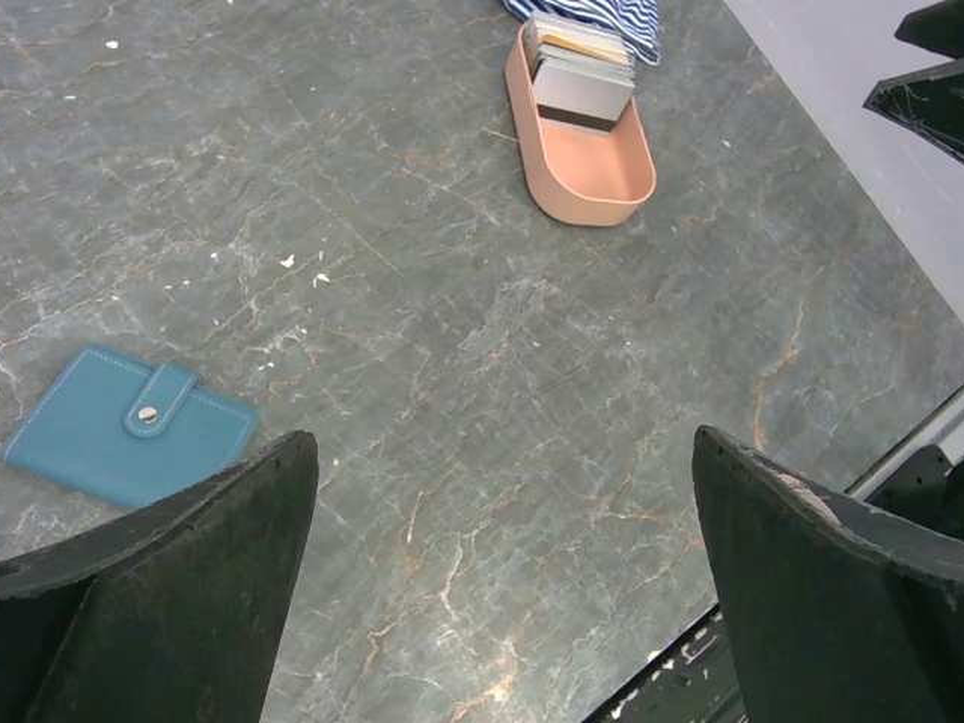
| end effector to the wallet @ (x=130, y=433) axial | 4 inches. |
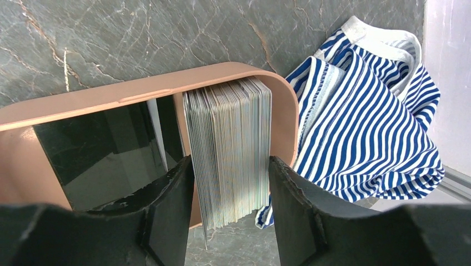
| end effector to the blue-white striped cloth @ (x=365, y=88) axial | 3 inches. |
